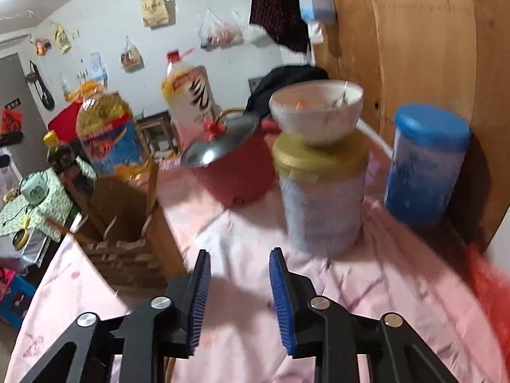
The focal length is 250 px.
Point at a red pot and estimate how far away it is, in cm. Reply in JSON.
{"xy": [231, 160], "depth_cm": 41.2}
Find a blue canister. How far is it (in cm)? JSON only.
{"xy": [431, 137], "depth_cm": 24.5}
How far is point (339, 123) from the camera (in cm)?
24.3
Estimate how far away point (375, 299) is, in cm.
27.1
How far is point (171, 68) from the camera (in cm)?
50.0
